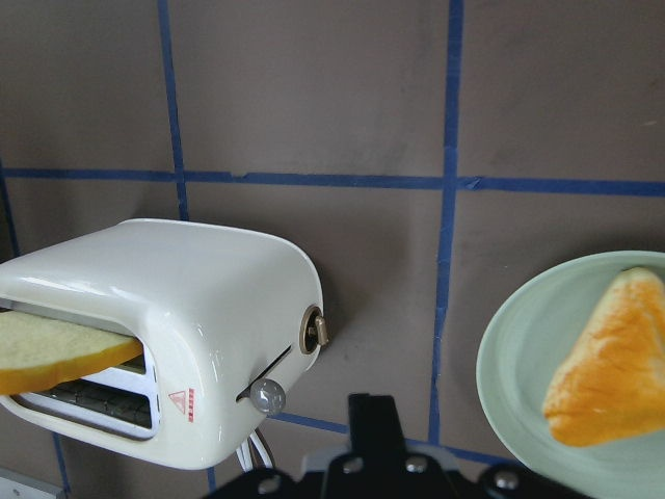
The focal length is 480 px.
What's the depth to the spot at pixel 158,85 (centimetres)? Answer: 42.8 cm
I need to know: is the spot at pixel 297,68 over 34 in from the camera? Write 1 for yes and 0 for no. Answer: 0
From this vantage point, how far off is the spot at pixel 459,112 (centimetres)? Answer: 34.7 cm
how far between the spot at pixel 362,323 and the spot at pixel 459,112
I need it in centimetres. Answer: 19.4 cm
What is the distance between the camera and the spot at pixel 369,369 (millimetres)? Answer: 435 mm
